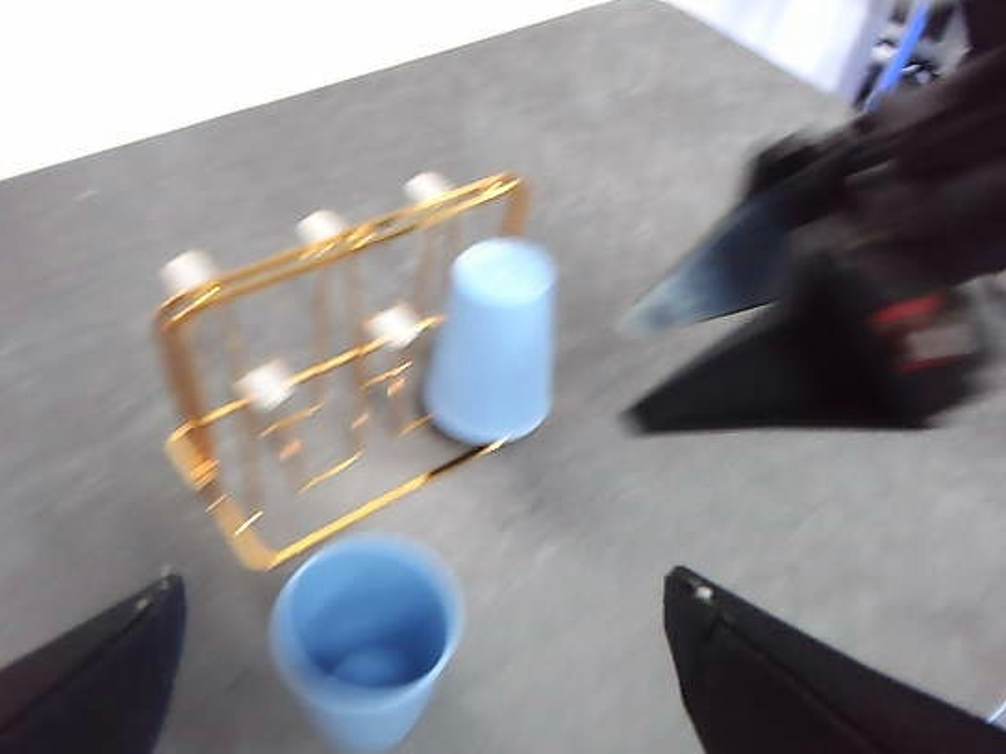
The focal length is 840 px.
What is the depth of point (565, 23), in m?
1.004
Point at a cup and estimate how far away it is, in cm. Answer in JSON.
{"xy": [365, 623], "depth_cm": 45.1}
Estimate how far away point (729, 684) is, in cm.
11.0
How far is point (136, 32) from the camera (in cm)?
72.8
